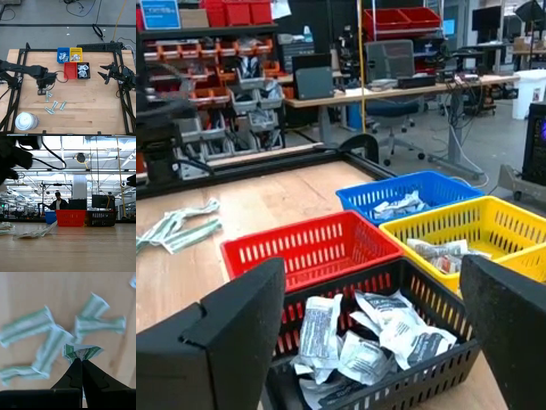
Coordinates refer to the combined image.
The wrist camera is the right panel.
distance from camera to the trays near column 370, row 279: 0.32 metres
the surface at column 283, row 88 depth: 2.45 metres
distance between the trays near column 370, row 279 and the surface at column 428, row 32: 5.33 metres
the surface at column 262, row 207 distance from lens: 0.60 metres
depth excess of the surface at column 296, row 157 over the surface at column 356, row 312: 0.50 metres
